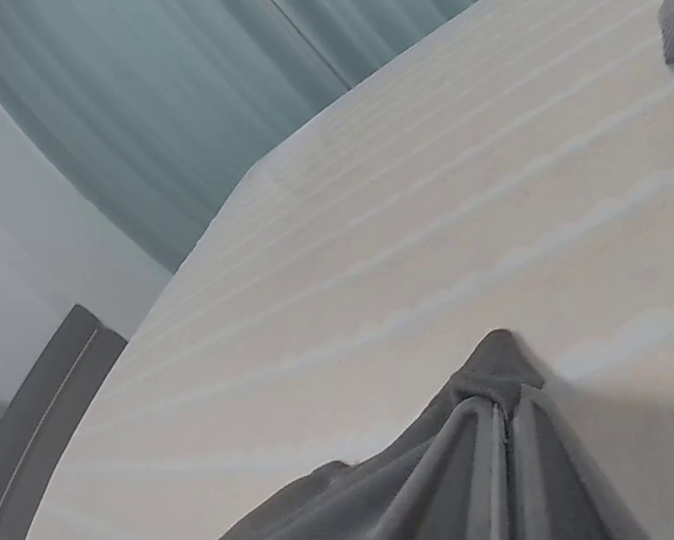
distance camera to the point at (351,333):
0.314 metres
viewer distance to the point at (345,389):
0.280 metres
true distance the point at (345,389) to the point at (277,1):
1.418 metres
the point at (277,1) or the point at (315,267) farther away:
the point at (277,1)
